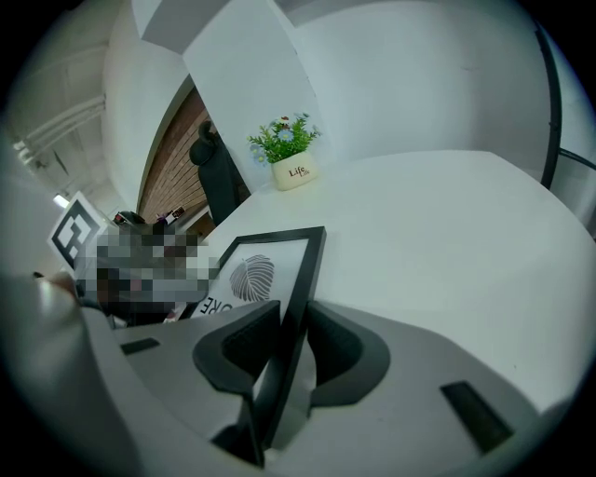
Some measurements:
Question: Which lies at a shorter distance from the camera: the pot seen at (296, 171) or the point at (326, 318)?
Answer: The point at (326, 318)

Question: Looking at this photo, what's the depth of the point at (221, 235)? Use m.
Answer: Approximately 0.309 m

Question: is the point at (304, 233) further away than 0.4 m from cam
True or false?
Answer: False

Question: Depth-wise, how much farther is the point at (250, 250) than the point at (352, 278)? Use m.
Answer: Approximately 0.069 m

